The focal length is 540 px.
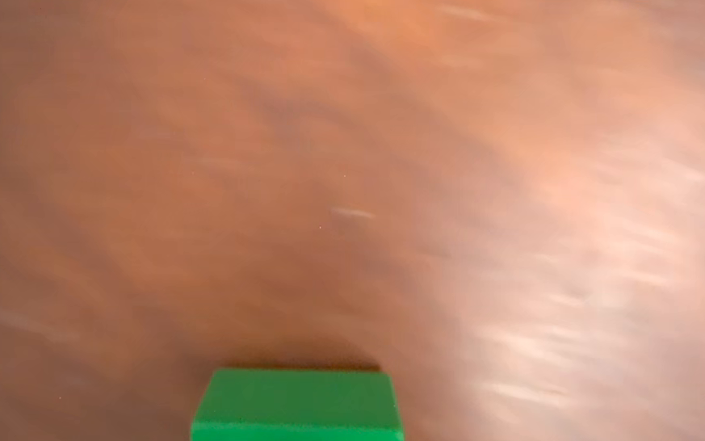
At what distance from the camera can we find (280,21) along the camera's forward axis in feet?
0.300

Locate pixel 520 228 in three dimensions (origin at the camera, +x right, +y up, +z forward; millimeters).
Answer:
(29, -1, 100)

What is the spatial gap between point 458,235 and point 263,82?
0.043 m

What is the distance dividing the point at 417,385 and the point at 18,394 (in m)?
0.077

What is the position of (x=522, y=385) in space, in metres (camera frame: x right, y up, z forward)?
(0.030, -0.027, 0.106)

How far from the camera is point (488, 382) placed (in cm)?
10.6

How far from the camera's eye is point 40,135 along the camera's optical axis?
94 millimetres

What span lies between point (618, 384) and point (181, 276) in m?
0.082

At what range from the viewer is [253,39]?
0.092 meters

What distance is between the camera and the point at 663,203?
0.328 feet

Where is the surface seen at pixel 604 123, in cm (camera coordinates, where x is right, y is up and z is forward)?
(4.3, 1.6, 9.7)

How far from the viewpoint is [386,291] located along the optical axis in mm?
102

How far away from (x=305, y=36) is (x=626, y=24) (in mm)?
54

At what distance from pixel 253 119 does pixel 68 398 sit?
0.205ft

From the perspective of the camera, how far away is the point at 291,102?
9.4 cm

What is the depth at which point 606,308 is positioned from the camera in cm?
10.4

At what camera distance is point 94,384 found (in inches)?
4.10

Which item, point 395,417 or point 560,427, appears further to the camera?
point 560,427
